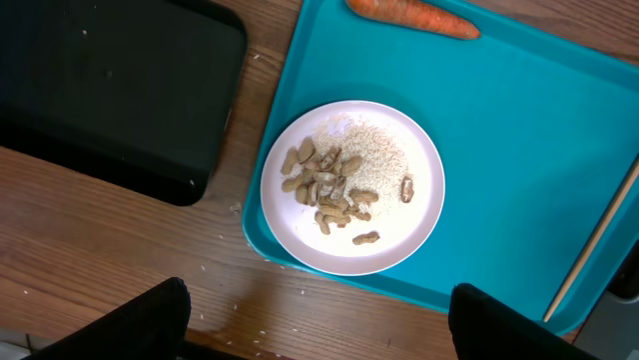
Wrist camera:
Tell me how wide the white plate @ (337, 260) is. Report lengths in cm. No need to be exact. 19
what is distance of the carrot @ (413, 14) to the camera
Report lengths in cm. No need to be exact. 28
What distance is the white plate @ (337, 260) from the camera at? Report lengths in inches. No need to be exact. 14
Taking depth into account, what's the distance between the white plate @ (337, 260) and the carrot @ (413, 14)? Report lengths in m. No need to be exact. 0.25
